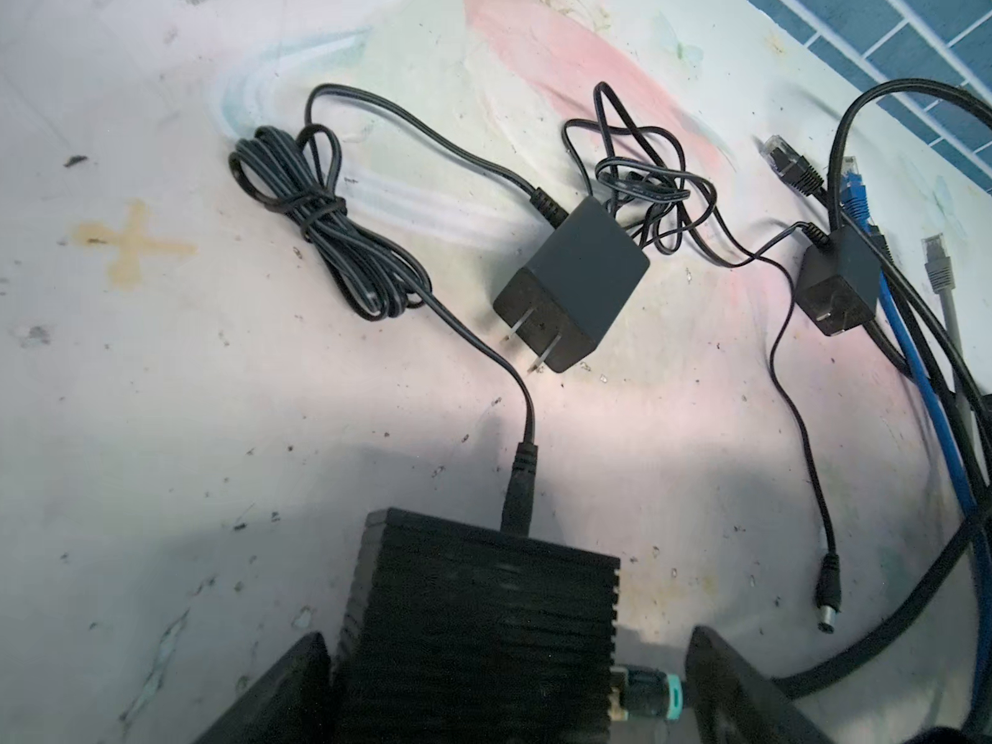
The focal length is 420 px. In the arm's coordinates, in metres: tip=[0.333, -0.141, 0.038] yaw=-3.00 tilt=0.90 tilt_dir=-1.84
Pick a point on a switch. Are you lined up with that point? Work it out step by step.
Switch: at (479, 612)
Going straight down, the gripper lands at: (500, 648)
Offset right in the picture ≈ -0.006 m
Offset up in the picture ≈ 0.007 m
Picture right, in the arm's axes = (cos(yaw), sin(yaw)) = (cos(-3.00), sin(-3.00)) = (-0.990, -0.141)
Picture up, in the arm's axes = (-sin(yaw), cos(yaw)) = (0.141, -0.990)
Move = offset right × picture right + offset up × picture up = -0.006 × (-0.990, -0.141) + 0.007 × (0.141, -0.990) = (0.007, -0.006) m
Target = tip + move = (0.333, -0.141) + (0.007, -0.006) = (0.340, -0.147) m
Distance to move = √(0.007² + (-0.006)²) = 0.009 m
Lined up (within 0.02 m)? 0.009 < 0.02, so yes
